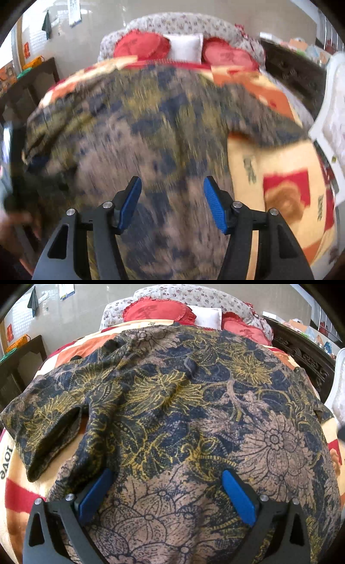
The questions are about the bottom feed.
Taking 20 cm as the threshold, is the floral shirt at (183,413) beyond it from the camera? No
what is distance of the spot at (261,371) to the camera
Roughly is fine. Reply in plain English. Measured from the camera, the spot at (261,371) is 17 cm away.
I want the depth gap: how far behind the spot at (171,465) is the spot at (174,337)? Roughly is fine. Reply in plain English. Along the optical axis, the spot at (174,337) is offset behind the spot at (171,465) by 10 cm.
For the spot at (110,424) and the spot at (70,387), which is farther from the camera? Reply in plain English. Between the spot at (110,424) and the spot at (70,387), the object deeper in the scene is the spot at (70,387).
